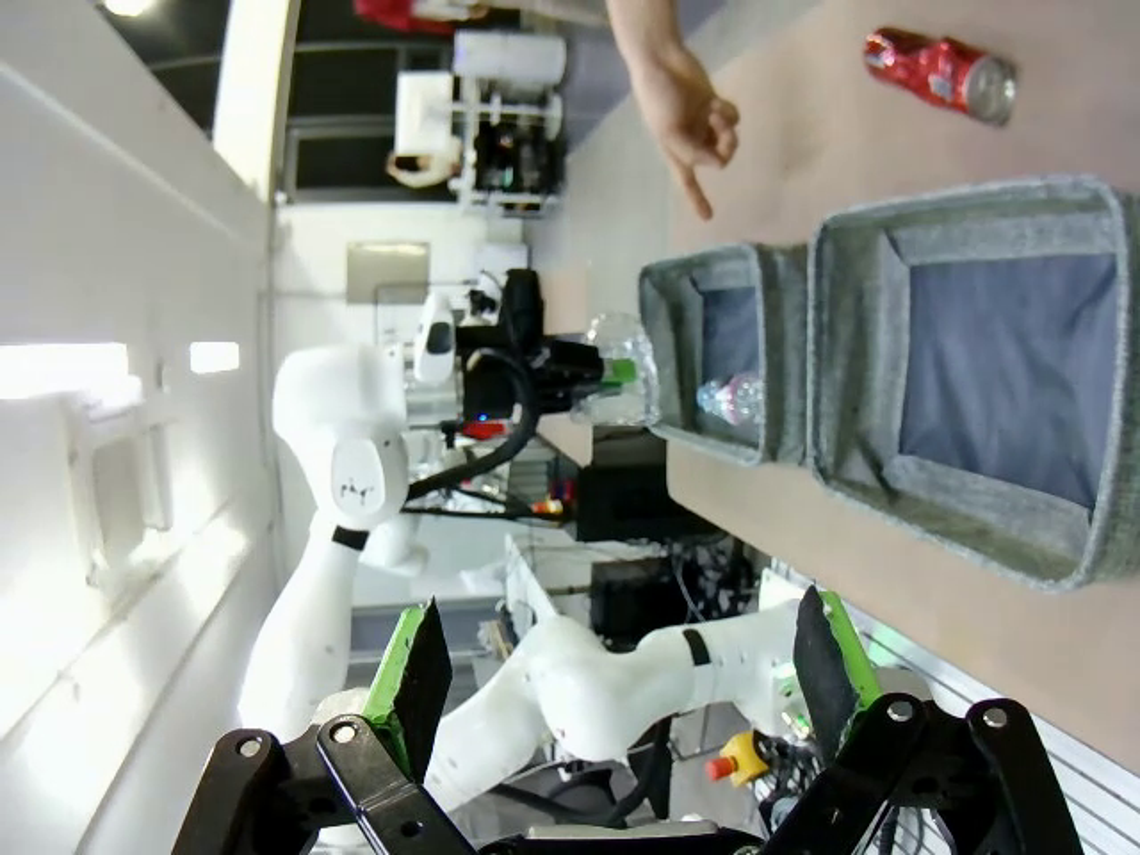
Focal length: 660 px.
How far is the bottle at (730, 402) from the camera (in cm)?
70.4
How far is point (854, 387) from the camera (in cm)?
50.9
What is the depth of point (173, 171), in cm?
285.9
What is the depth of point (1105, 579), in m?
0.274
